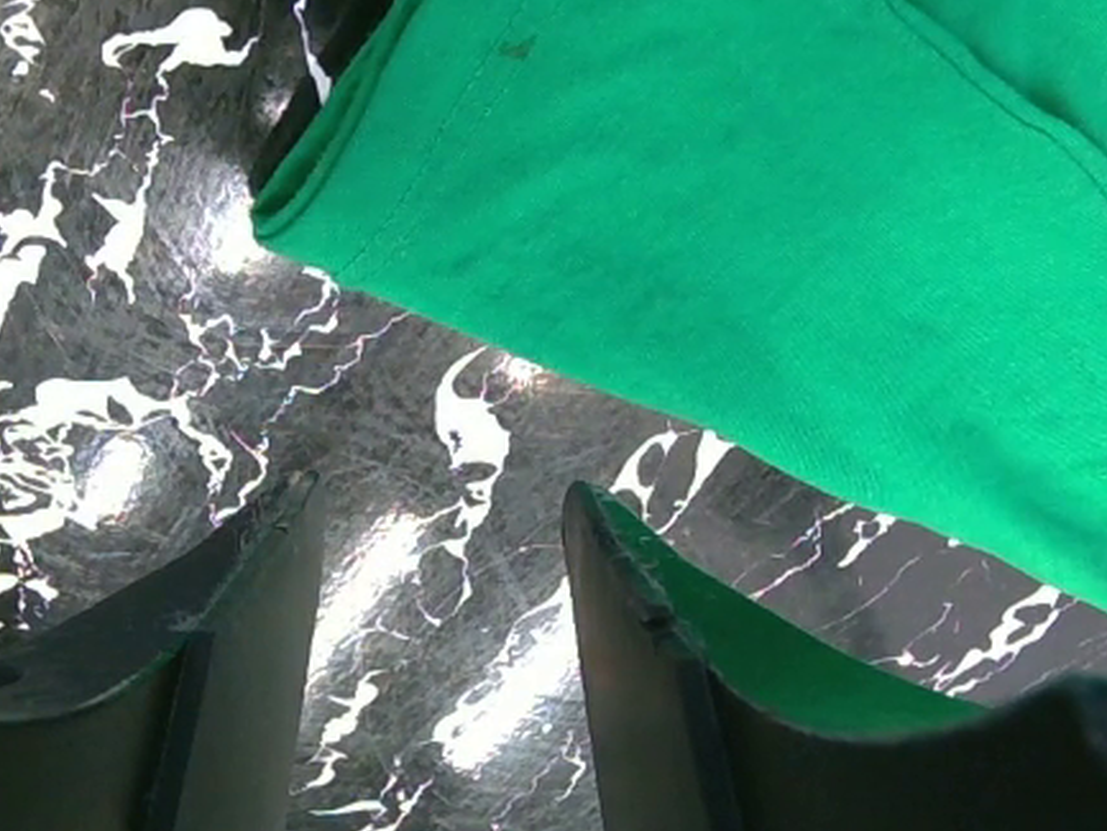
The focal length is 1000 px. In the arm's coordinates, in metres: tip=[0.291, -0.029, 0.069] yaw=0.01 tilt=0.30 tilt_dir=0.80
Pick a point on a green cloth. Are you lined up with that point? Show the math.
Green cloth: at (814, 100)
Spot straight below the gripper: (389, 310)
Gap right in the picture ≈ 0.082 m
Gap up in the picture ≈ 0.034 m
Picture right, in the arm's axes = (cos(yaw), sin(yaw)) = (cos(0.01), sin(0.01)) = (1.000, 0.010)
Picture up, in the arm's axes = (-sin(yaw), cos(yaw)) = (-0.010, 1.000)
Move = gap right · picture right + gap up · picture up = 0.082 · (1.000, 0.010) + 0.034 · (-0.010, 1.000) = (0.082, 0.035) m
Goal = tip + move = (0.291, -0.029) + (0.082, 0.035) = (0.373, 0.006) m
Length of the move = √(0.082² + 0.035²) = 0.089 m
Lined up (within 0.02 m)? 0.089 ≥ 0.02, so no
